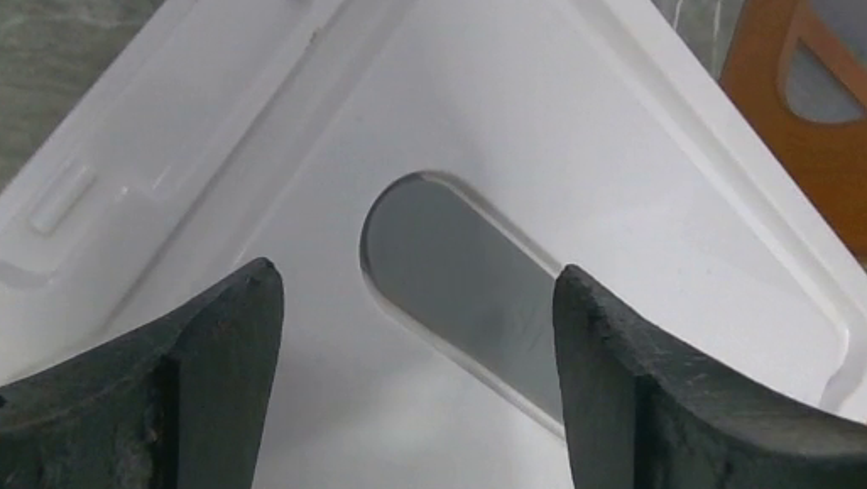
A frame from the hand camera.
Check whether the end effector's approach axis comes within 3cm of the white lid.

Yes.

